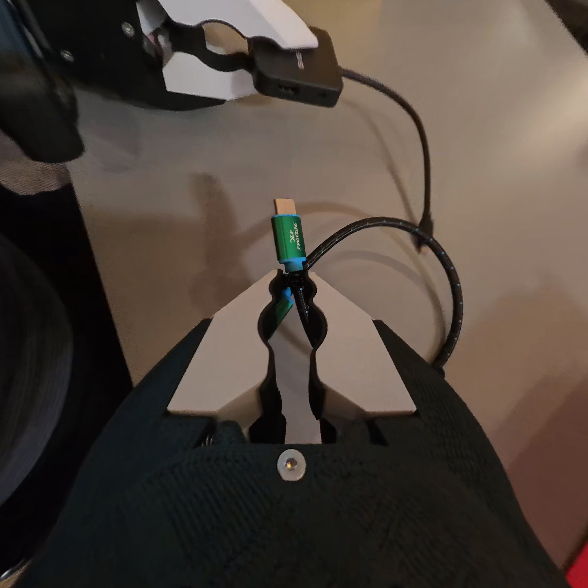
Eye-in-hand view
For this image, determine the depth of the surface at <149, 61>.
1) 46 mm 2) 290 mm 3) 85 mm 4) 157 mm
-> 4)
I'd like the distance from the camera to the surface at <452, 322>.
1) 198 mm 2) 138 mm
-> 1)
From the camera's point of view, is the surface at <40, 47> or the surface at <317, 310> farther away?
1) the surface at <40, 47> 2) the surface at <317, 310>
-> 1)
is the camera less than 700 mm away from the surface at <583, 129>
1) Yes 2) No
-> 1)
